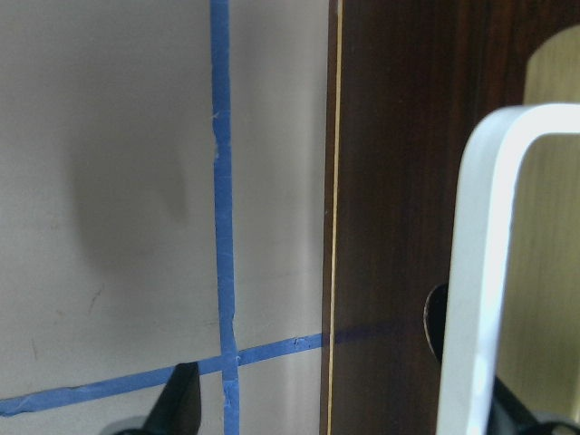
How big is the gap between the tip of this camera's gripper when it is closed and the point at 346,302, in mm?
89

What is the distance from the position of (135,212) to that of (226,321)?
0.084 m

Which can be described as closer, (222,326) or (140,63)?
(140,63)

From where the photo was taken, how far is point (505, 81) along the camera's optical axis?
13.9 centimetres

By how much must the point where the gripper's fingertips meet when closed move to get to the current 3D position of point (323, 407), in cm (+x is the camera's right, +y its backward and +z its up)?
(0.8, -12.7, -7.1)

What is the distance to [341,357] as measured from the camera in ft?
0.845

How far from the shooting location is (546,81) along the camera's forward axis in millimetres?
121

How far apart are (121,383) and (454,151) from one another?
0.210 meters

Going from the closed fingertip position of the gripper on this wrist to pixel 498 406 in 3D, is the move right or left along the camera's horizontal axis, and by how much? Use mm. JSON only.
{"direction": "right", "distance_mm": 44}

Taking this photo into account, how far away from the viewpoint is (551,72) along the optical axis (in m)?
0.120

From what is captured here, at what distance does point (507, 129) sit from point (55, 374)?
237mm

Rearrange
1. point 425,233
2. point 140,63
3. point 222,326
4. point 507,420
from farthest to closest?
point 222,326
point 140,63
point 425,233
point 507,420

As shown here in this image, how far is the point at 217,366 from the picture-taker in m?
0.256

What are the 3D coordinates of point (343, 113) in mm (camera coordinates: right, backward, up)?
(28, -234, 59)

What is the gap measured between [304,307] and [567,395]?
170 mm

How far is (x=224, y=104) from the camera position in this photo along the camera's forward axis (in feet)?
0.753

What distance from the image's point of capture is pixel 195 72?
0.724 ft

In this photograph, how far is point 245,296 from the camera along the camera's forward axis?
0.255 m

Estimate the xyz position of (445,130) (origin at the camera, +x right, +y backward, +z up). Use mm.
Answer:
(60, -164, 35)

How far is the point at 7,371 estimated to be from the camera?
211 millimetres

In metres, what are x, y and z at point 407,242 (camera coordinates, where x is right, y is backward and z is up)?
(0.052, -0.191, -0.011)

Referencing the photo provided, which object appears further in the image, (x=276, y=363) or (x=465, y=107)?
(x=276, y=363)

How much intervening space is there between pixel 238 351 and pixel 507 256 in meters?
0.183

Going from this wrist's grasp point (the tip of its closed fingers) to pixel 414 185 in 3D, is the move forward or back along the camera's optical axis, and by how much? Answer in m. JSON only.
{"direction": "forward", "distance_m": 0.023}

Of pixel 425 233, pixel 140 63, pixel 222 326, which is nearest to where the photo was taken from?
pixel 425 233

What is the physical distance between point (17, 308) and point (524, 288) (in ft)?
0.731

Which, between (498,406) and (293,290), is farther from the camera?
(293,290)
